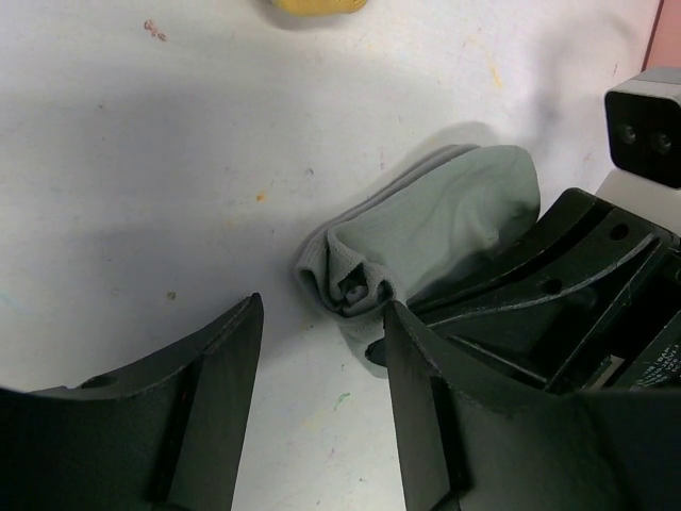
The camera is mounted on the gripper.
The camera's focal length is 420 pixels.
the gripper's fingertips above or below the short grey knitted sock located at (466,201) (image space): below
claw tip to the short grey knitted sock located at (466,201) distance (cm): 9.3
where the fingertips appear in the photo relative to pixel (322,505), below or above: above
